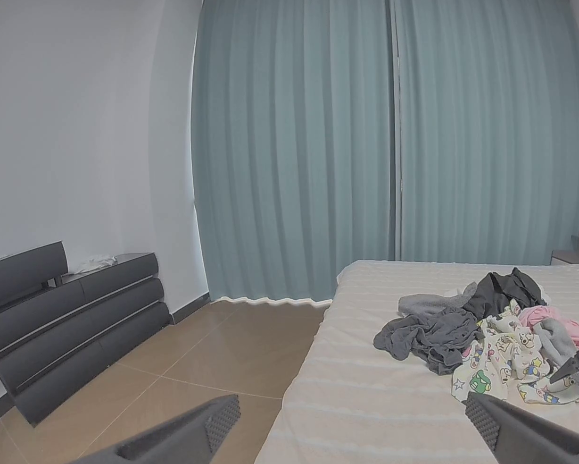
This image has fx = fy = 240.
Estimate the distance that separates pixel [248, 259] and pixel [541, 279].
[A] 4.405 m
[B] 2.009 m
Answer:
B
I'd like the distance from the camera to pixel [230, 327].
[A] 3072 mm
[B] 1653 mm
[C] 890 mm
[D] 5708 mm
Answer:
B
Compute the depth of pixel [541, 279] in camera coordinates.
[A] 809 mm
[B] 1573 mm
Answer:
A
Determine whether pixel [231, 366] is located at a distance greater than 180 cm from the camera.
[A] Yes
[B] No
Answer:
B
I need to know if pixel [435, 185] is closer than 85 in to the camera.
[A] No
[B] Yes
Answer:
B
